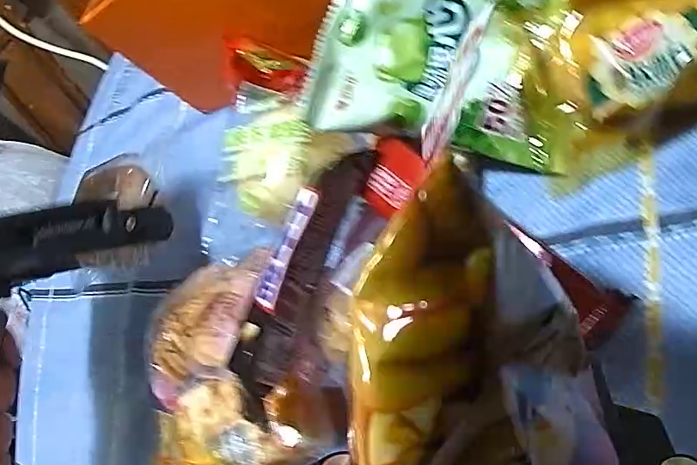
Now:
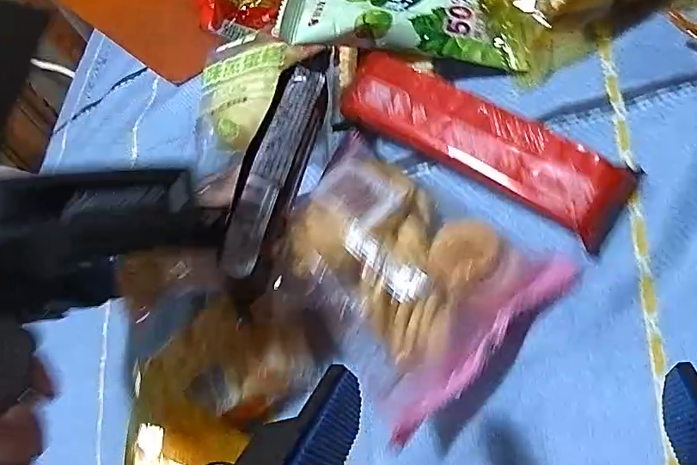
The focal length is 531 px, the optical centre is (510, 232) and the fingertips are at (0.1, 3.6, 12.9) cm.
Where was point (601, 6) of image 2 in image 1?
[647, 116]
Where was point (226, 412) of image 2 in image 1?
out of view
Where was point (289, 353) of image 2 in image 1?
[312, 430]
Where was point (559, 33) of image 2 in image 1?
[601, 137]
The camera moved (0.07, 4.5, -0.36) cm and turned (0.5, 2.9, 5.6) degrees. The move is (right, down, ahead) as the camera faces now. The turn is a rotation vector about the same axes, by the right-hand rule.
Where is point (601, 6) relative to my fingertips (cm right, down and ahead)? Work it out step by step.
Same point in image 1: (647, 116)
Lens distortion: too large to triangulate
Depth by eye ≈ 19.3 cm
Right of the camera ≈ 3.6 cm
Down from the camera ≈ -8.9 cm
From the fingertips = (right, down, depth) − fingertips = (3.6, -8.9, 19.3) − (0.1, 3.6, 12.9) = (3.5, -12.5, 6.4) cm
Between the fingers? no
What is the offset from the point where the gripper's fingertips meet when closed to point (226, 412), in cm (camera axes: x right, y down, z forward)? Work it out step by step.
Same point in image 1: out of view, so can't triangulate
Depth by eye ≈ 18.1 cm
Right of the camera ≈ -11.4 cm
Down from the camera ≈ 7.2 cm
From the fingertips = (right, down, depth) − fingertips = (-11.4, 7.2, 18.1) − (0.1, 3.6, 12.9) = (-11.5, 3.6, 5.2) cm
Between the fingers? no
